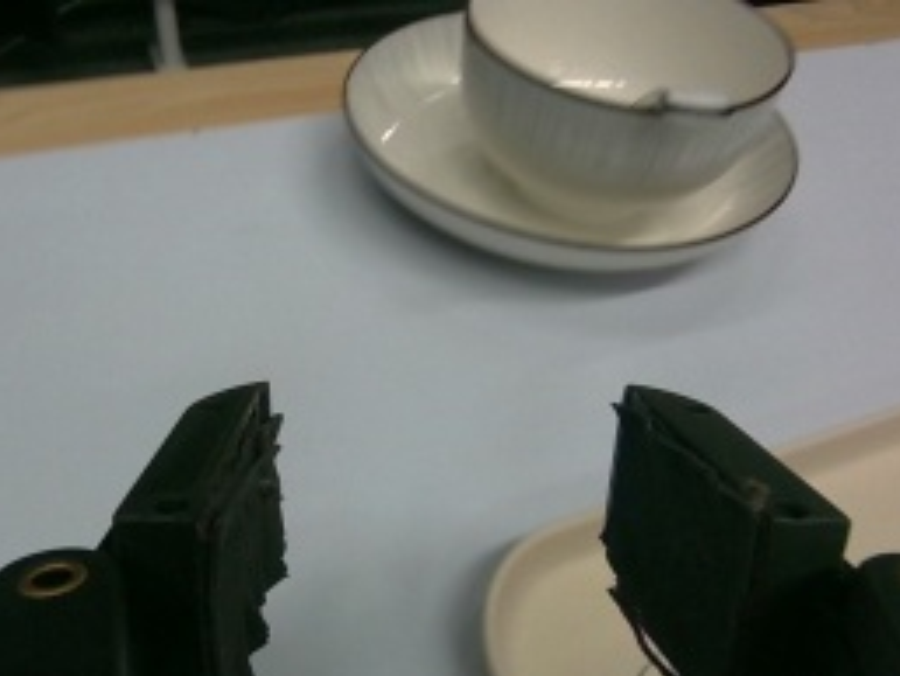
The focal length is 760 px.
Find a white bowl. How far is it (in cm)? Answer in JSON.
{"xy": [691, 54], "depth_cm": 29.5}
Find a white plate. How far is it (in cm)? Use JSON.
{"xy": [404, 85], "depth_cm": 33.5}
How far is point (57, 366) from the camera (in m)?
0.24
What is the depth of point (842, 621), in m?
0.07
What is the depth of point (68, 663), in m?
0.06
